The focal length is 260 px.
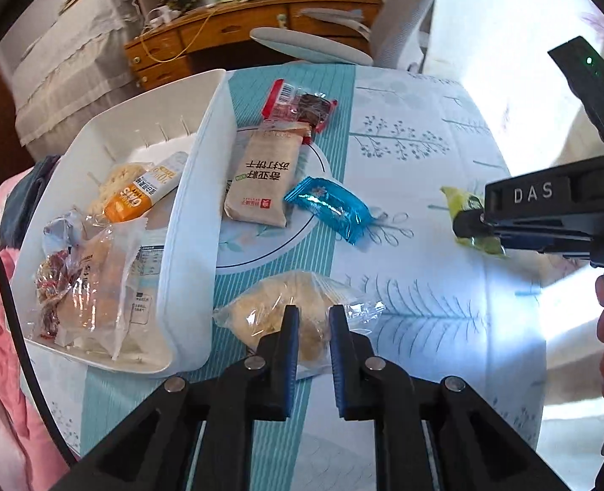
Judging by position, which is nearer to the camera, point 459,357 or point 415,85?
point 459,357

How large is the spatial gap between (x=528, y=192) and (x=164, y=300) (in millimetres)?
178

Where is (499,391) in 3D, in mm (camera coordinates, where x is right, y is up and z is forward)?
(168, -125, 148)

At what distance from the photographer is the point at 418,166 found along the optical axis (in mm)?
262

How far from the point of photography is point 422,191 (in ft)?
0.808

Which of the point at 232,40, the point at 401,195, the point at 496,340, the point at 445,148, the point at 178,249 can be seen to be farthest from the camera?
the point at 232,40

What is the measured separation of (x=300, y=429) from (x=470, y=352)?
0.494ft

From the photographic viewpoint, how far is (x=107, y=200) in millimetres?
246

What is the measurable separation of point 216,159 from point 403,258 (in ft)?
0.634

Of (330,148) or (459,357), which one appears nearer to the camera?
(459,357)

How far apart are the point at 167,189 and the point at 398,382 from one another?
277mm

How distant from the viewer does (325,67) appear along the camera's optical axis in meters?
0.389

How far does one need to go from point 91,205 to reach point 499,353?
18.60 inches

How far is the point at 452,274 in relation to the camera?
0.203m

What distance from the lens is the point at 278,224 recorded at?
235 millimetres

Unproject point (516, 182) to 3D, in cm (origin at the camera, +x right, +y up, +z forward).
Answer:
(8.9, 2.7, 7.8)

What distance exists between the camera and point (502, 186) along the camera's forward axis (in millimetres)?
88

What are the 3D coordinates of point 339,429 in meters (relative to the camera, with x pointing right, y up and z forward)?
(0.027, -0.136, 0.156)

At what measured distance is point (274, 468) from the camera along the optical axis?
144 millimetres

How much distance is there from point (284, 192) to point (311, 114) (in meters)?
0.118

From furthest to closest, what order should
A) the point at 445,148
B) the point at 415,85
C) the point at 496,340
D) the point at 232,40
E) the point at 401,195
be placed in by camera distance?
the point at 232,40
the point at 415,85
the point at 445,148
the point at 401,195
the point at 496,340

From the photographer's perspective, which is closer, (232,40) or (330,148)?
(330,148)

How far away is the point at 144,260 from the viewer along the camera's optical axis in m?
0.200
